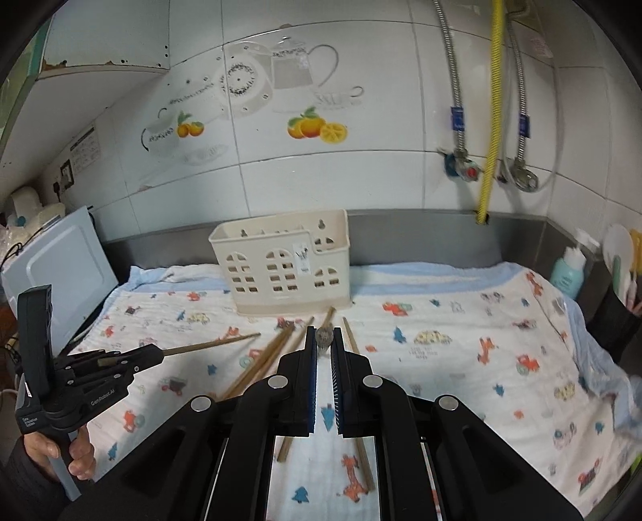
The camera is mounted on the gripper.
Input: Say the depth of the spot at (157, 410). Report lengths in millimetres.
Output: Somewhere near 242 mm.
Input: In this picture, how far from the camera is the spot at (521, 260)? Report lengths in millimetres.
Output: It's roughly 415 mm from the lens.
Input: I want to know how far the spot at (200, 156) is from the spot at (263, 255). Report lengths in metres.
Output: 0.268 m
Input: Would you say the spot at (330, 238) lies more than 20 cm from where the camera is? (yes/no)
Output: Yes.
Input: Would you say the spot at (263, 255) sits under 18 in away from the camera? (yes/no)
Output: Yes.
